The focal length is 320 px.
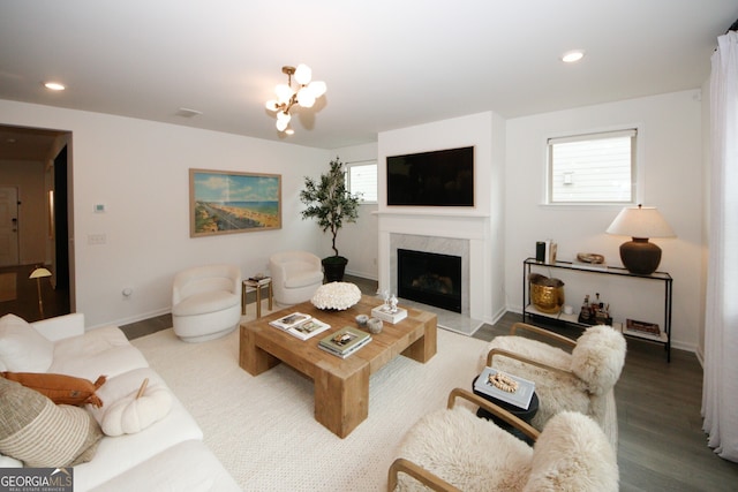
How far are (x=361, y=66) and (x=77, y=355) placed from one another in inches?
122

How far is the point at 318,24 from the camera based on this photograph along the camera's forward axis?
6.59 ft

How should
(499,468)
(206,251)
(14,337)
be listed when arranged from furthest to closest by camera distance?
(206,251)
(14,337)
(499,468)

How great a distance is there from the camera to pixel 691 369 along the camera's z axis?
2.91m

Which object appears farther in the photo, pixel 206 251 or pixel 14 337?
pixel 206 251

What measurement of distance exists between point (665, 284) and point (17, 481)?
16.0ft

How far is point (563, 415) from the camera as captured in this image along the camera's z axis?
126 cm

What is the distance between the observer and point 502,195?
429cm

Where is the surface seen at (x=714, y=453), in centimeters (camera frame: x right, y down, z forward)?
(214, 129, 196)

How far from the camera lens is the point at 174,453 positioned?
4.68ft

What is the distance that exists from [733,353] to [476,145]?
2.97 metres

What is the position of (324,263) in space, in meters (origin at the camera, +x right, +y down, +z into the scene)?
(-0.82, 0.32, 5.85)

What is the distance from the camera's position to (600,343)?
74.5 inches

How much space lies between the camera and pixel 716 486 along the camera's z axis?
174cm

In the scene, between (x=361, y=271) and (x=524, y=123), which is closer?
(x=524, y=123)

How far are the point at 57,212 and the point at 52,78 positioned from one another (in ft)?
12.3

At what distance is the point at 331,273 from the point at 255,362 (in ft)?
10.1

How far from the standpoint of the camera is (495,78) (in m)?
2.89

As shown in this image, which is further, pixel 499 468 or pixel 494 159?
pixel 494 159

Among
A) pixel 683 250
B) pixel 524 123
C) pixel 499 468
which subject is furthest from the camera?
pixel 524 123

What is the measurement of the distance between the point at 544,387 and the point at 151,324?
4.45 m

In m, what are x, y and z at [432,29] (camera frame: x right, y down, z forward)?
(0.42, -1.43, 2.08)

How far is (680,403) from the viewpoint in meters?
2.42
